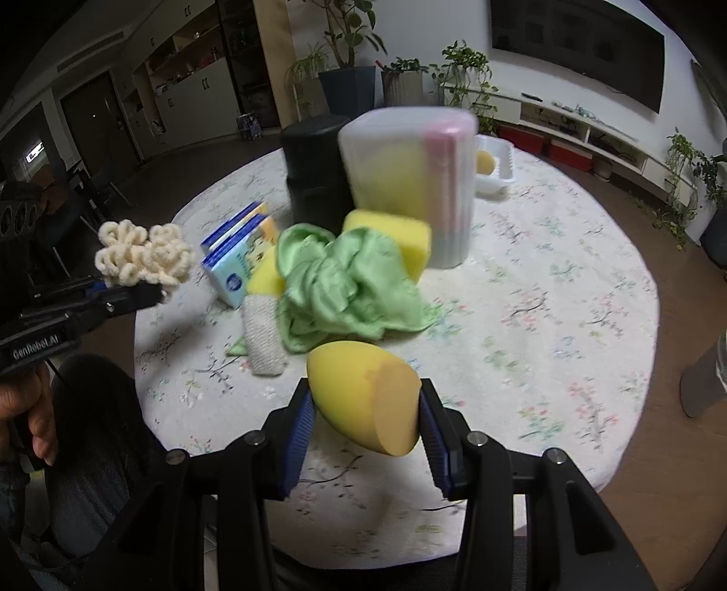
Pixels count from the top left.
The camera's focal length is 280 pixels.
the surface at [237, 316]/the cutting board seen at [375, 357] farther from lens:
can't see any cutting board
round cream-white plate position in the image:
no round cream-white plate in this image
